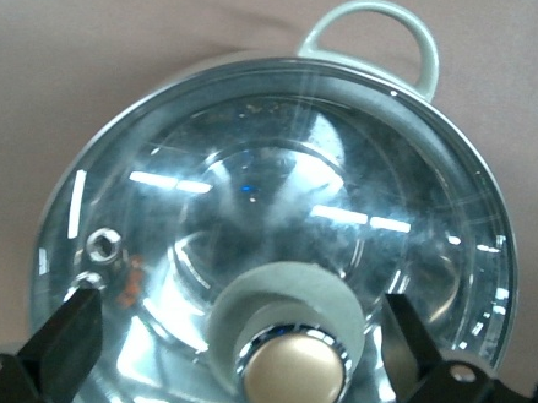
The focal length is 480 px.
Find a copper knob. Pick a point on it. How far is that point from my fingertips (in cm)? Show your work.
Where the fingertips would meet: pixel (242, 318), depth ≈ 16.4 cm
Copper knob: pixel (298, 375), depth ≈ 17.3 cm
Ahead = object depth - fingertip depth = 17.3 - 16.4 = 0.9 cm
Right of the fingertips ≈ 2.0 cm
Down from the fingertips ≈ 2.4 cm
Distance = √(ahead² + right² + down²) = √(0.9² + 2.0² + 2.4²) = 3.3 cm
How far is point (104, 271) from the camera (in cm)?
24.7
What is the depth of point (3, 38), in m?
0.328
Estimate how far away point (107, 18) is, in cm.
33.2
